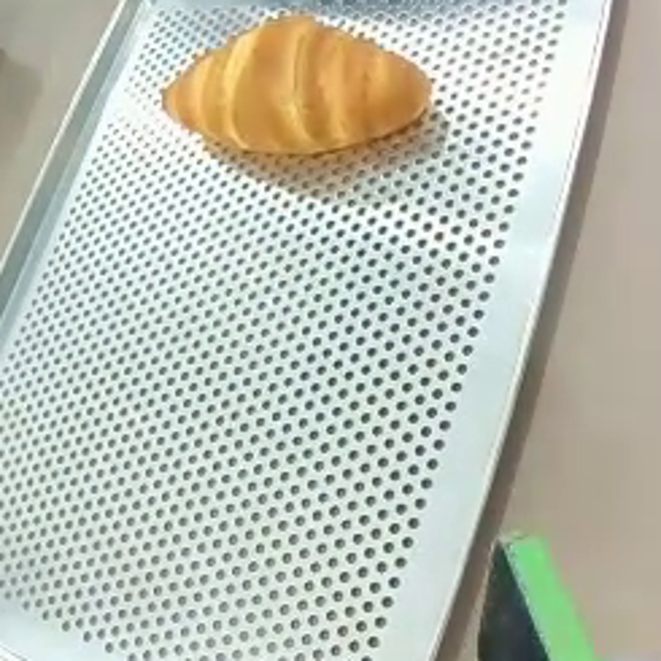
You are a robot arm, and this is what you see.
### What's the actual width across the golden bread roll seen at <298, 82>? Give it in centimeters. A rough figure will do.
My estimate is 7 centimeters.

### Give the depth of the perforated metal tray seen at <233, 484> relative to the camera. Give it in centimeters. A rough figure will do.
Roughly 42 centimeters from the viewpoint.

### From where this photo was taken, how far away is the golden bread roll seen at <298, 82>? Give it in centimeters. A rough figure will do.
Roughly 44 centimeters.

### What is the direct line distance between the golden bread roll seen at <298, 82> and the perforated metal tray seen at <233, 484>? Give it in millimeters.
About 184 millimeters.

